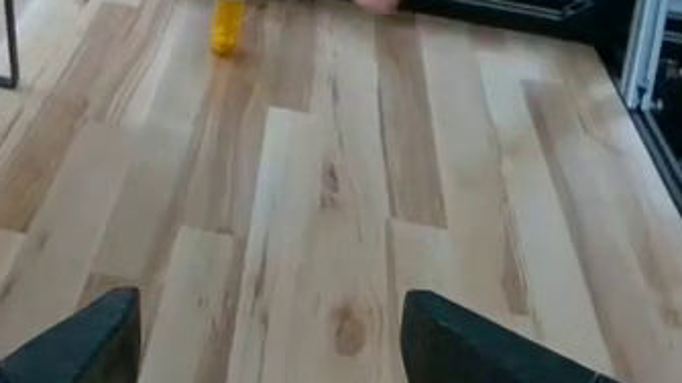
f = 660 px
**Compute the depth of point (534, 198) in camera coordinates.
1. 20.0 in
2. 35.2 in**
1

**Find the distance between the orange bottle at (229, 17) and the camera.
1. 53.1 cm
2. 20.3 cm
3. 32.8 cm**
1

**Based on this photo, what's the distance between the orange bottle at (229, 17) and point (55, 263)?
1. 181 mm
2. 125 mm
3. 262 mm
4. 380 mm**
3

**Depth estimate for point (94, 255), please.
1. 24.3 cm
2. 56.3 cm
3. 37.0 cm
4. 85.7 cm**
3

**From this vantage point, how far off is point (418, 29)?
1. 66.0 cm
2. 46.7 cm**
1

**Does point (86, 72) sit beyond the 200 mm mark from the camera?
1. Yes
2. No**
1

